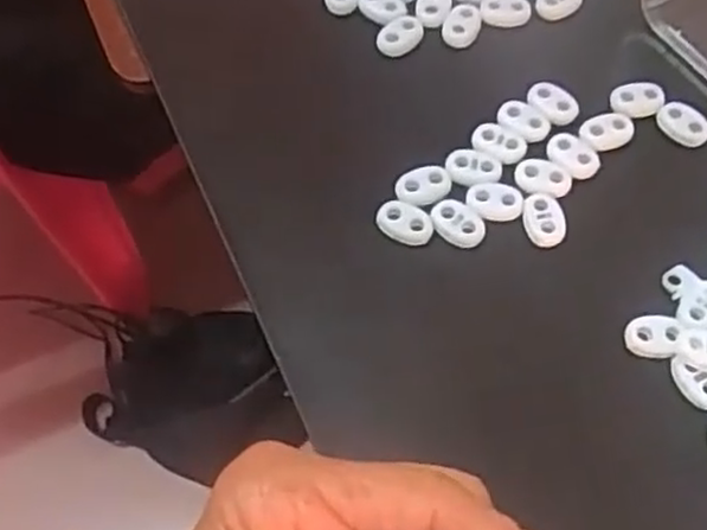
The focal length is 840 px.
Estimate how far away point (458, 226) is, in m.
0.32
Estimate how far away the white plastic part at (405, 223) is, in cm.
32.4
